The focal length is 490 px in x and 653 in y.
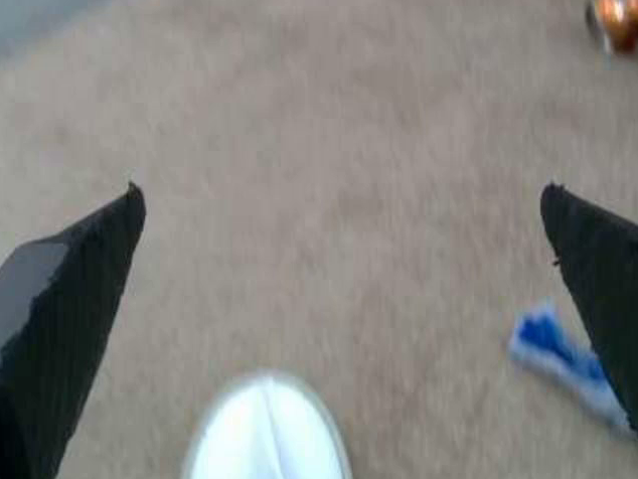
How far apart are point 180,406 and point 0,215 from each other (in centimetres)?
31.3

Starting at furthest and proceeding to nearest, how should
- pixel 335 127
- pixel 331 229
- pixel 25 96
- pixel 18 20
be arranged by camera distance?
pixel 18 20 > pixel 25 96 > pixel 335 127 > pixel 331 229

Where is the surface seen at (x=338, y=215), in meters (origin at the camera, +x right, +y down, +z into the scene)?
(0.018, -0.018, 0.462)

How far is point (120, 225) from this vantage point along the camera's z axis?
11.0 centimetres

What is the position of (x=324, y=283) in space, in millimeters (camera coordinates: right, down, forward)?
(4, 27, 414)

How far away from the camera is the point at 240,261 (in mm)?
439

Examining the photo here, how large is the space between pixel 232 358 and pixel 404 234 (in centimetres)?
17.1

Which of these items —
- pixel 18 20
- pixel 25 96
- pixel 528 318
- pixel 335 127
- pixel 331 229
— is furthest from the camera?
pixel 18 20

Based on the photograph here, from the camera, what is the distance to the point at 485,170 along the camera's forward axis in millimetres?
479

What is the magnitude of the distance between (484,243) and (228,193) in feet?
0.818

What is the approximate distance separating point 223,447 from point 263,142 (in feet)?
0.994

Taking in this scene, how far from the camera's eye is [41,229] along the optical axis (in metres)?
0.497

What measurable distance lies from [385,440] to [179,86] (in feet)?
1.548

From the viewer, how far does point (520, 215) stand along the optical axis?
0.438 meters

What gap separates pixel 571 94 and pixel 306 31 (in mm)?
358

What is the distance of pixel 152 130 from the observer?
0.588 meters

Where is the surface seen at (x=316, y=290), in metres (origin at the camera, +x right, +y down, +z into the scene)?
(-0.002, 0.031, 0.411)

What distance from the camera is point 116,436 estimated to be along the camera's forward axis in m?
0.349

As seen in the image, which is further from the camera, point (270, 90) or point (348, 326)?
point (270, 90)

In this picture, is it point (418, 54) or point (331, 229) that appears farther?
point (418, 54)

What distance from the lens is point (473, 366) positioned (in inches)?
13.90

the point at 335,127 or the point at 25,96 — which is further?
the point at 25,96

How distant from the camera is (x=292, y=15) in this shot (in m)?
0.745
